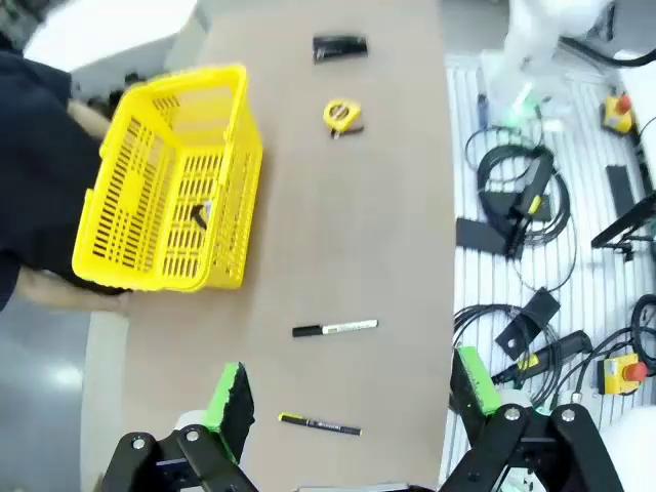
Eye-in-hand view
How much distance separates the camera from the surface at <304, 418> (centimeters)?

54.7 centimeters

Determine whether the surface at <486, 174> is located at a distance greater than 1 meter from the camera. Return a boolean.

False

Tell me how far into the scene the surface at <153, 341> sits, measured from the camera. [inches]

25.0 inches

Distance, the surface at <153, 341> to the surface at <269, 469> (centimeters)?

31.7 centimeters

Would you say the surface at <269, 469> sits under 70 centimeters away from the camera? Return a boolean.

True

